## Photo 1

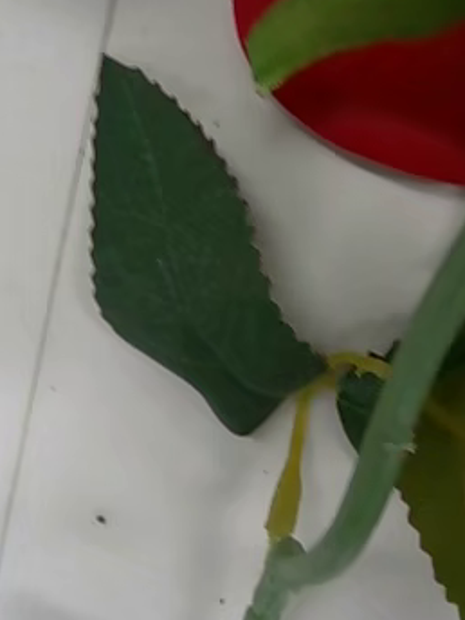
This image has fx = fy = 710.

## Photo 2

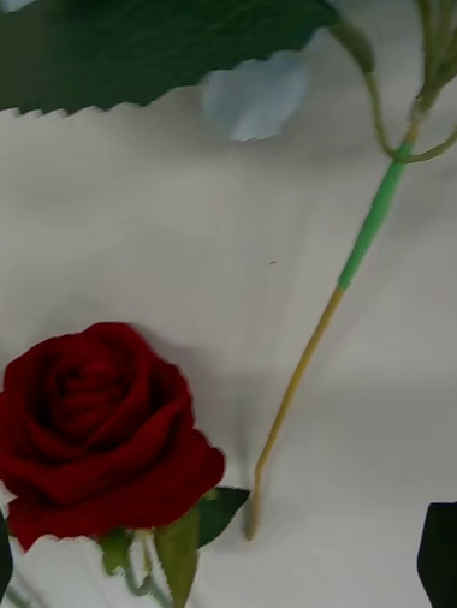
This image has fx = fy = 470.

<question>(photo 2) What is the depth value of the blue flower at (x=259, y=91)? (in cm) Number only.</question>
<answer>14.6</answer>
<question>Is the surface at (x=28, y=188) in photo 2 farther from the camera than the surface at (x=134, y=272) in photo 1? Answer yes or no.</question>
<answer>yes</answer>
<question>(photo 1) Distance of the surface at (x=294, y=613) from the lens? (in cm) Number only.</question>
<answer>12.5</answer>
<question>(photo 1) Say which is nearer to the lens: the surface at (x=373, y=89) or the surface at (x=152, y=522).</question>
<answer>surface at (x=373, y=89)</answer>
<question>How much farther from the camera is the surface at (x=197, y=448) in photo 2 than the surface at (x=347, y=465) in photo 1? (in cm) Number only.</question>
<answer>5.0</answer>
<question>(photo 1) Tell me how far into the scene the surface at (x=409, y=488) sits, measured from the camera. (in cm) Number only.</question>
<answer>9.7</answer>
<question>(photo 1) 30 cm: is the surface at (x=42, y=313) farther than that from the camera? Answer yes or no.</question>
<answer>no</answer>
